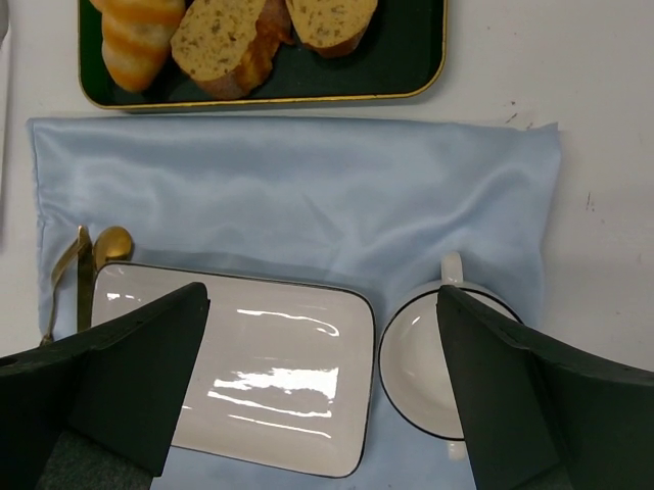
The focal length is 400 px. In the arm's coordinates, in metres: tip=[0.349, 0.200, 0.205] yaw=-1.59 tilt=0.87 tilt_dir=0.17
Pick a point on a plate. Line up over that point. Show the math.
Plate: at (278, 395)
Spot straight below the gripper: (377, 261)
Offset right in the picture ≈ -0.080 m
Offset up in the picture ≈ -0.112 m
Picture right, in the arm's axes = (cos(yaw), sin(yaw)) = (cos(-1.59), sin(-1.59)) = (-0.019, -1.000)
Picture up, in the arm's axes = (-sin(yaw), cos(yaw)) = (1.000, -0.019)
Move = offset right × picture right + offset up × picture up = -0.080 × (-0.019, -1.000) + (-0.112) × (1.000, -0.019) = (-0.110, 0.082) m
New position = tip + move = (0.349, 0.200) + (-0.110, 0.082) = (0.239, 0.282) m
Distance to move = √((-0.110)² + 0.082²) = 0.137 m
Lined up before the move (within 0.02 m)? 0.137 ≥ 0.02, so no
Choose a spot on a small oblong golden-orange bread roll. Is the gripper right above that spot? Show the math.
Small oblong golden-orange bread roll: at (139, 28)
Spot straight below the gripper: (377, 261)
Offset right in the picture ≈ -0.184 m
Offset up in the picture ≈ 0.184 m
Picture right, in the arm's axes = (cos(yaw), sin(yaw)) = (cos(-1.59), sin(-1.59)) = (-0.019, -1.000)
Picture up, in the arm's axes = (-sin(yaw), cos(yaw)) = (1.000, -0.019)
Move = offset right × picture right + offset up × picture up = -0.184 × (-0.019, -1.000) + 0.184 × (1.000, -0.019) = (0.187, 0.181) m
New position = tip + move = (0.349, 0.200) + (0.187, 0.181) = (0.536, 0.381) m
Distance to move = √(0.187² + 0.181²) = 0.260 m
Lined up (within 0.02 m)? 0.260 ≥ 0.02, so no
